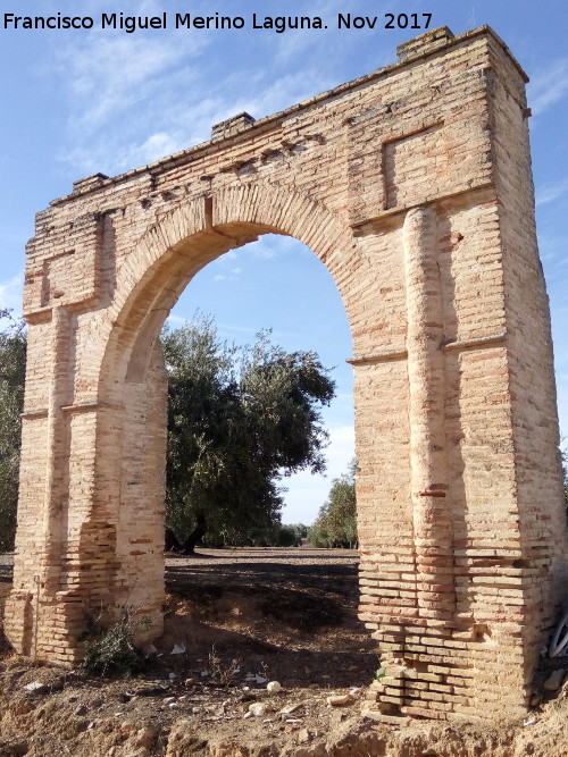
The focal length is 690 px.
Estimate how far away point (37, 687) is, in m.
7.227
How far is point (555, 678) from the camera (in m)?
5.160
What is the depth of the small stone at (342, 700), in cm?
630.5
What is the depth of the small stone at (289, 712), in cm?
626.6
